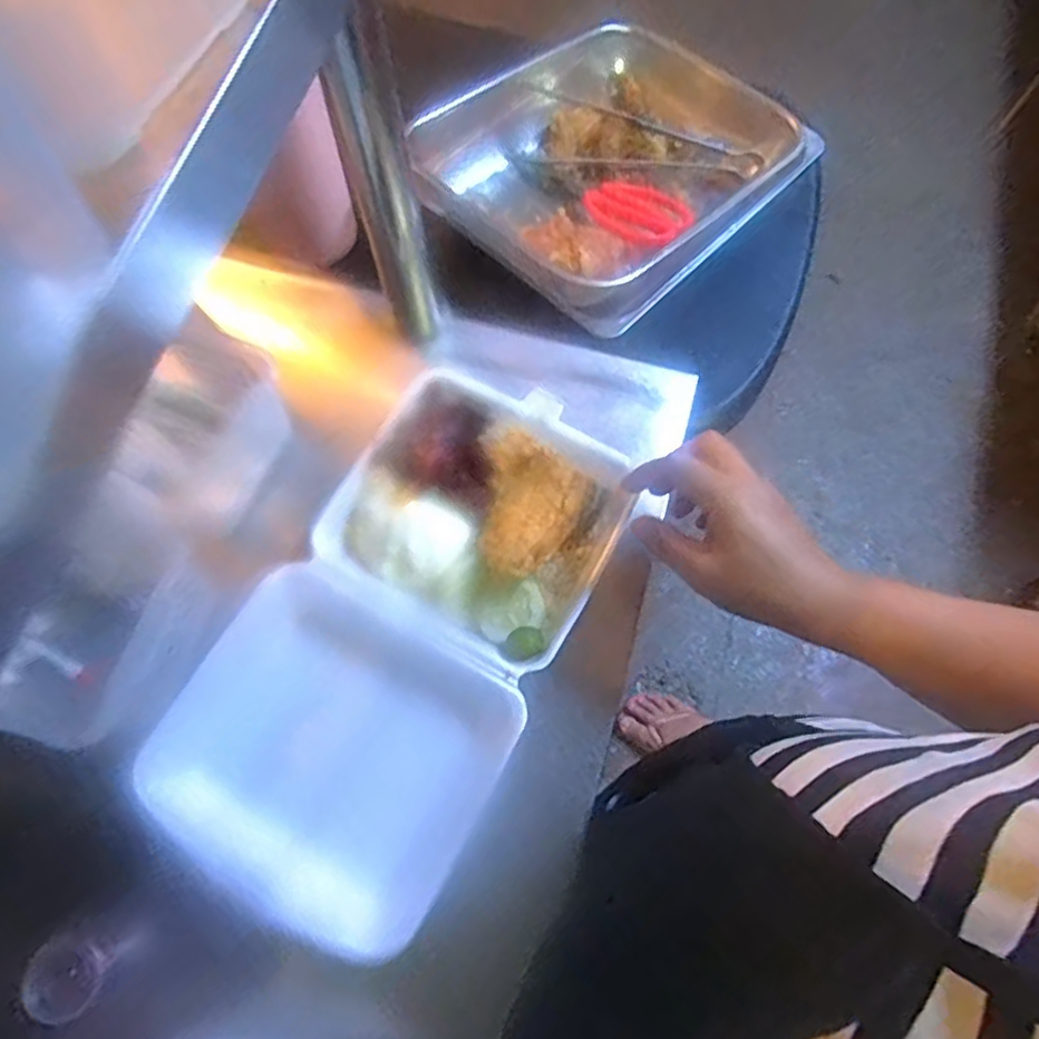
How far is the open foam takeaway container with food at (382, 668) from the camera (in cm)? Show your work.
Endpoints: (573, 428), (239, 896)
Real size ≈ 36.6 cm
Size in the image = √((573 - 239)² + (896 - 428)²) = 575 px
Focal length ≈ 710 px
Distance = focal length × real size / size in the image = 710 × 36.6 / 575 = 45.2 cm
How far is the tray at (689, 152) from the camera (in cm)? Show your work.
Endpoints: (497, 261), (714, 63)
Real size ≈ 27.8 cm
Size in the image = √((714 - 497)² + (261 - 63)²) = 294 px
Distance = focal length × real size / size in the image = 710 × 27.8 / 294 = 67.1 cm
